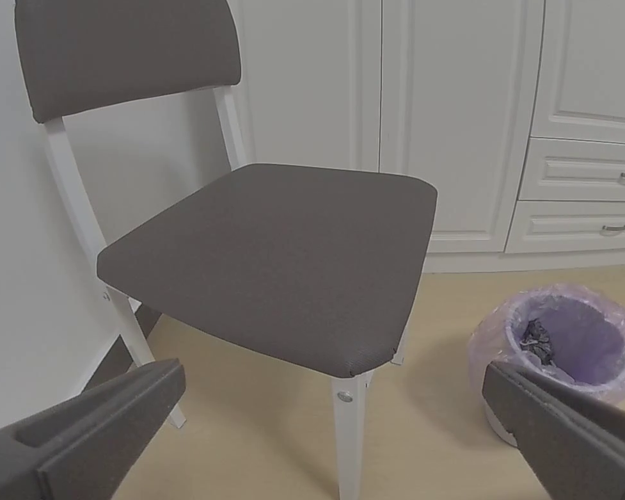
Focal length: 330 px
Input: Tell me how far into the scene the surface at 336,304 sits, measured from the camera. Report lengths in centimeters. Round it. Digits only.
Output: 29
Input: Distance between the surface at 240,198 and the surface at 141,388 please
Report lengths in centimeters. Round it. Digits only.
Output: 43
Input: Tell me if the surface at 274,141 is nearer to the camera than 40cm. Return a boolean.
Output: false
